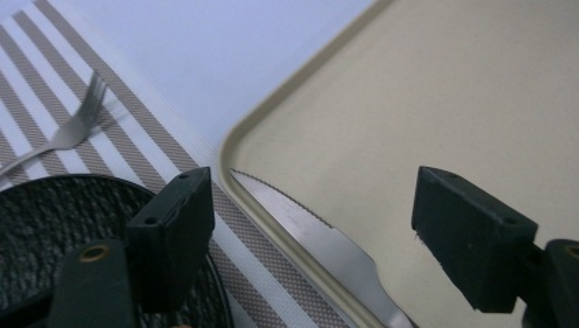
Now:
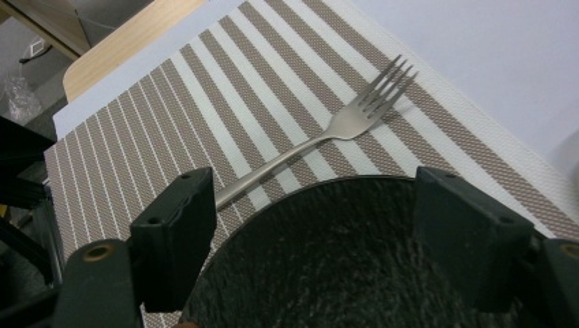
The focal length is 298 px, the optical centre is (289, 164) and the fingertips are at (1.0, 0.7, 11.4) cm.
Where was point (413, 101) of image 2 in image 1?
[128, 110]
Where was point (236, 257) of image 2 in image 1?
out of view
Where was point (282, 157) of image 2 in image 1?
[5, 168]
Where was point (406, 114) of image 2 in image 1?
[121, 121]
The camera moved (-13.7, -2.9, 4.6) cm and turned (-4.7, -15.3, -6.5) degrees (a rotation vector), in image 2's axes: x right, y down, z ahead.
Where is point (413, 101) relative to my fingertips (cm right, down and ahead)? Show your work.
Match in image 1: (128, 110)
Lens distortion: small
Corrected for the turn = (128, 110) rotated by (4.7, 15.3, 6.5) degrees = (225, 78)
Shift in x = 225 - 413 = -188 px
Pixels from centre = 225 - 289 = -64 px
Depth = (focal length · move right - pixels from centre · move ahead) / shift = (298 · (-13.7) - (-64) · 4.6) / (-188) = (-4082.6 - (-294.4)) / (-188) = -3788.2 / (-188) = 20.1 cm
Right of the camera = (x - centre x) · depth / focal length = (413 - 289) · 20.1 / 298 = 8.4 cm
Down from the camera = (y - centre y) · depth / focal length = (101 - 164) · 20.1 / 298 = -4.2 cm
Offset = (right, down, depth) - fingertips = (8.4, -4.2, 20.1) - (1.0, 0.7, 11.4) = (7.4, -4.9, 8.7) cm
Between the fingers? no
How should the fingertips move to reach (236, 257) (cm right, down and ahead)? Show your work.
Match in image 1: out of view, so can't triangulate
Depth ≈ 17.3 cm
Right of the camera = (x - centre x) · depth / focal length = (236 - 289) · 17.3 / 298 = -3.1 cm
Down from the camera = (y - centre y) · depth / focal length = (257 - 164) · 17.3 / 298 = 5.4 cm
Offset = (right, down, depth) - fingertips = (-3.1, 5.4, 17.3) - (1.0, 0.7, 11.4) = (-4.1, 4.7, 5.9) cm
Between the fingers? no
